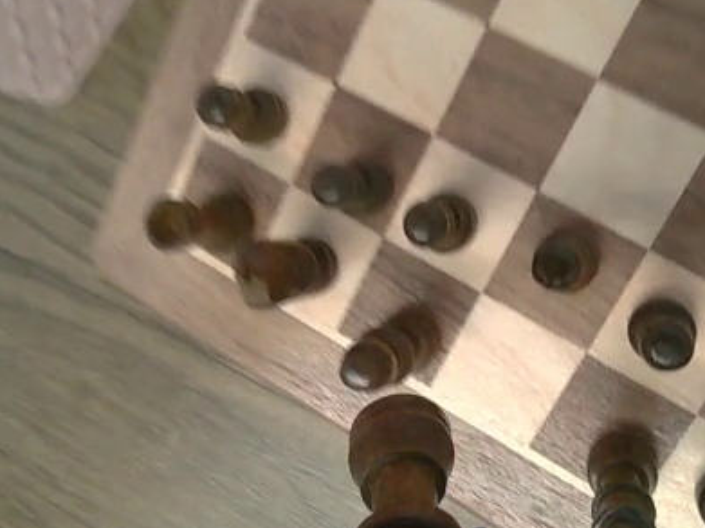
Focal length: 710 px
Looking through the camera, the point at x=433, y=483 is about 105 mm away.
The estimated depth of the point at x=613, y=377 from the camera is 173 mm.
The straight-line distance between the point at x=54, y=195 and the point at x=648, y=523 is 223 mm.
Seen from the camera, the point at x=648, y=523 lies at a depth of 131 mm.
